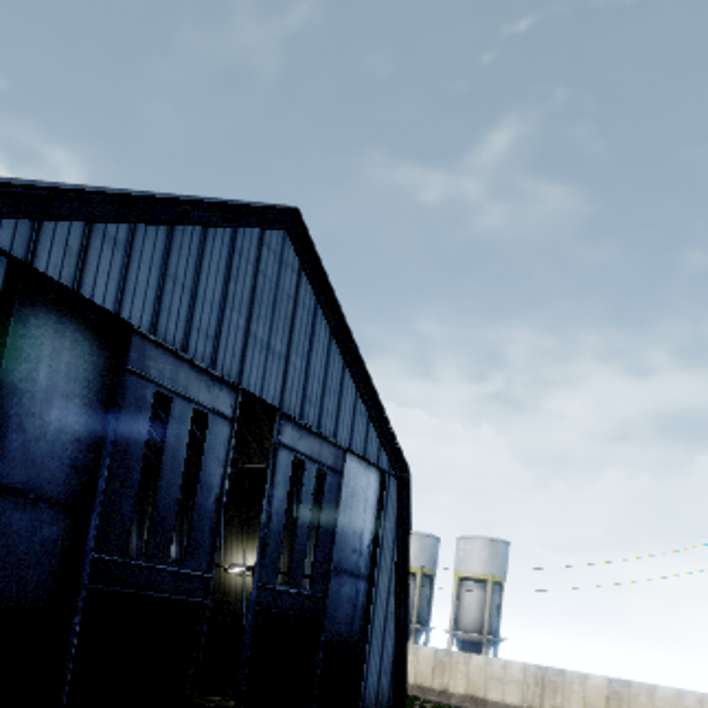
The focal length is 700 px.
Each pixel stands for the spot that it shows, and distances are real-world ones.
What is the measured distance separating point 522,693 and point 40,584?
132 ft

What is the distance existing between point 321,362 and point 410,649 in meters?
32.6

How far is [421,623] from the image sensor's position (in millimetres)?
56941

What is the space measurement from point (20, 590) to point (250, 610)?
8049 mm

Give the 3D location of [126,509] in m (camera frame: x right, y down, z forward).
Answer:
(-5.37, 3.64, 15.59)

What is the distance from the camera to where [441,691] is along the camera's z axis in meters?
47.3

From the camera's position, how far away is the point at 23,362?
46.5 ft

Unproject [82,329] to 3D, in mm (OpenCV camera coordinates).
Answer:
(-6301, -562, 15791)

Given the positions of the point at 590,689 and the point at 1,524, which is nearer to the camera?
the point at 1,524

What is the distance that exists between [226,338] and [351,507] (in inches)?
378

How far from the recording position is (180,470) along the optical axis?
17.5 m

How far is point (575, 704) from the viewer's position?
43.9 m

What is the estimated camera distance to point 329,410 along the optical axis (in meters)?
25.3

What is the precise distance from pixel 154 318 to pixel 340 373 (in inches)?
396

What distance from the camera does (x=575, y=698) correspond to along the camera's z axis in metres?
44.1

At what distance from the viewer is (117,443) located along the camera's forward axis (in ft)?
51.0

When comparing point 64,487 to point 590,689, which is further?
point 590,689

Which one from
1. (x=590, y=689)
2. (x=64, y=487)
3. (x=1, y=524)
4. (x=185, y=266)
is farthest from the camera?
(x=590, y=689)

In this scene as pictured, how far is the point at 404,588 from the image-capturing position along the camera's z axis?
2981cm

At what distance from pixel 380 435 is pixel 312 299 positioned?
23.0 feet

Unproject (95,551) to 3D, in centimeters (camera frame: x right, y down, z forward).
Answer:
(-579, 439, 1460)

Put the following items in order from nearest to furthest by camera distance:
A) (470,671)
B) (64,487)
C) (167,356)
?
1. (64,487)
2. (167,356)
3. (470,671)
